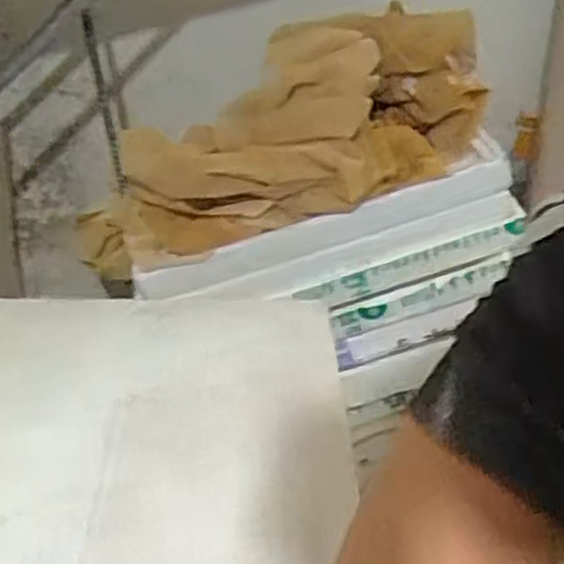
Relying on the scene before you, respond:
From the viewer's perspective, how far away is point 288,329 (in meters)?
0.82

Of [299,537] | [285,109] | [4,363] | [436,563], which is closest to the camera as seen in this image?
[436,563]

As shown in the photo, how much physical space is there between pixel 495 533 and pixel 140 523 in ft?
1.10

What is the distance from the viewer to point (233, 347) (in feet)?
2.60

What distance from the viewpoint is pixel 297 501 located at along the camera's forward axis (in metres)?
0.61

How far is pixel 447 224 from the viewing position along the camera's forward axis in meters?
1.29

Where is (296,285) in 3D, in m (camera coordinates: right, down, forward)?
(0.023, 0.006, 1.312)

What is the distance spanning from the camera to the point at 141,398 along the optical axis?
714mm

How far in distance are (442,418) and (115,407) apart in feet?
1.38

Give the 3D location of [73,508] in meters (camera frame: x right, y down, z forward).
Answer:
(-0.142, 0.154, 0.594)

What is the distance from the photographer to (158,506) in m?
0.60

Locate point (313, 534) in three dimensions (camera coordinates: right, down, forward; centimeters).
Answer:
(2.2, 17.0, 58.0)

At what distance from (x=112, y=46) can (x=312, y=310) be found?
74.7cm

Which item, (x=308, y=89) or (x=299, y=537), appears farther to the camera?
(x=308, y=89)

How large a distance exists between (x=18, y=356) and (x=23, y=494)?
0.16 m

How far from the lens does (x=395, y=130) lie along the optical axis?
4.243ft

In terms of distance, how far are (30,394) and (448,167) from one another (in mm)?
792

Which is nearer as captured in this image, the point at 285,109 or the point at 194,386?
the point at 194,386

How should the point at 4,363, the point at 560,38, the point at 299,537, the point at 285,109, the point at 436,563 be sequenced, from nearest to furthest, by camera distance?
the point at 436,563
the point at 299,537
the point at 4,363
the point at 285,109
the point at 560,38

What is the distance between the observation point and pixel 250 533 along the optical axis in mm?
581

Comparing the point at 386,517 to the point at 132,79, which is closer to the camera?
the point at 386,517

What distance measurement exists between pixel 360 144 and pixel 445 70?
202mm

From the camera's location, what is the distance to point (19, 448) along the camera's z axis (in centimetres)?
65.1
